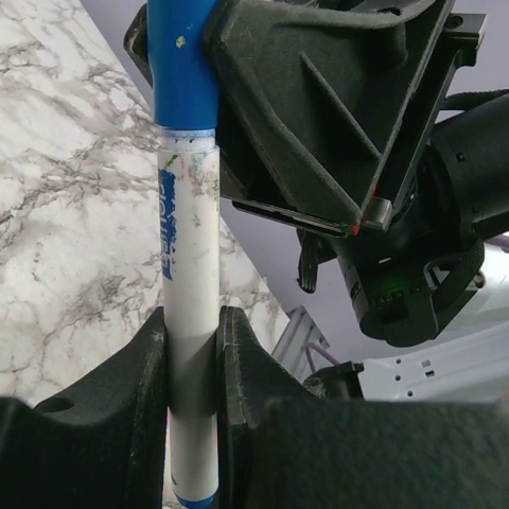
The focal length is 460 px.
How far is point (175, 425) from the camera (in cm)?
13.1
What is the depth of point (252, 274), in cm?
74.4
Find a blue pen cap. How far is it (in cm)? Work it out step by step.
Location: (186, 85)
Edge pixels: (150, 65), (207, 64)
Apparent size = √((207 - 150)² + (65 - 64)²) = 57 px
Real size ≈ 1.3 cm
Distance from the camera = focal length × real size / apparent size = 460 × 1.3 / 57 = 10.5 cm
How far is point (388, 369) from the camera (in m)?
0.459
